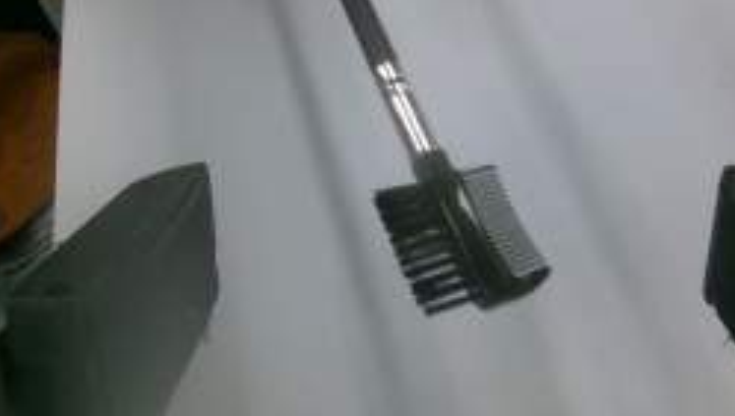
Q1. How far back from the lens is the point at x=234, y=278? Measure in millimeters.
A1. ~201 millimeters

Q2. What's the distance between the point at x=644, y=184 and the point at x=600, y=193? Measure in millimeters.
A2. ~14 millimeters

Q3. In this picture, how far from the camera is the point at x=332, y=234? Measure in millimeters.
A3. ~201 millimeters

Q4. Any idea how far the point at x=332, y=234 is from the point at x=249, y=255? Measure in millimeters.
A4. ~26 millimeters

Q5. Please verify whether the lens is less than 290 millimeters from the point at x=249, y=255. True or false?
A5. true

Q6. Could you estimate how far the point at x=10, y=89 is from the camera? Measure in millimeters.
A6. ~341 millimeters

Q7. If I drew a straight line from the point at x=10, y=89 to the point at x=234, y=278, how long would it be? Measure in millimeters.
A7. ~219 millimeters

